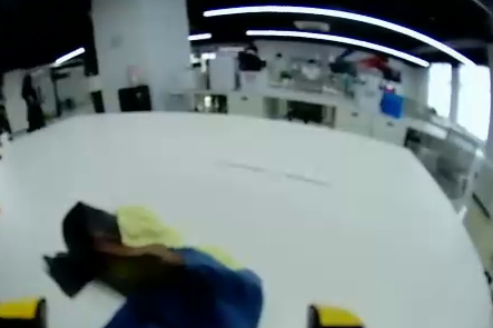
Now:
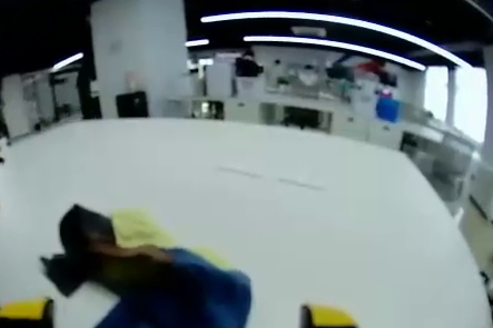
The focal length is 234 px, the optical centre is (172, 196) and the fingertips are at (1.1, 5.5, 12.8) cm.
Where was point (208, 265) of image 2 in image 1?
[217, 265]
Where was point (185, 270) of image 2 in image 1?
[196, 272]
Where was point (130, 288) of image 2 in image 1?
[137, 288]
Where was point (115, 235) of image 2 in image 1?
[120, 233]
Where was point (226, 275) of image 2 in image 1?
[235, 274]
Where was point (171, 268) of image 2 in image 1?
[184, 270]
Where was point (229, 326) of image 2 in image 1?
out of view
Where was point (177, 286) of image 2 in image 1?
[187, 287]
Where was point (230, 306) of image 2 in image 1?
[241, 307]
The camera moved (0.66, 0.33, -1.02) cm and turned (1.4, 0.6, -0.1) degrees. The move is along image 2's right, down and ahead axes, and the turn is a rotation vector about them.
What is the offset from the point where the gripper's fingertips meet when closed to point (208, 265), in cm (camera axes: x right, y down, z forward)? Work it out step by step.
In image 1: (217, 265)
Lens distortion: small
Corrected for the turn = (217, 265) rotated by (-1.4, -0.6, 0.1) degrees = (215, 271)
Shift in x = 215 - 208 = 7 px, too small to triangulate
Depth ≈ 21.5 cm
Right of the camera ≈ 3.4 cm
Down from the camera ≈ 6.6 cm
Offset = (right, down, depth) - fingertips = (3.4, 6.6, 21.5) - (1.1, 5.5, 12.8) = (2.3, 1.1, 8.7) cm
Is that point where the fingertips would close? no
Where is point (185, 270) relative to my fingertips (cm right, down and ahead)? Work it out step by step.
In image 1: (196, 272)
Lens distortion: small
Corrected for the turn = (196, 272) rotated by (-1.4, -0.6, 0.1) degrees = (194, 278)
Shift in x = 194 - 185 = 9 px, too small to triangulate
Depth ≈ 20.8 cm
Right of the camera ≈ 1.2 cm
Down from the camera ≈ 6.8 cm
Offset = (right, down, depth) - fingertips = (1.2, 6.8, 20.8) - (1.1, 5.5, 12.8) = (0.1, 1.3, 8.0) cm
Is that point where the fingertips would close? no
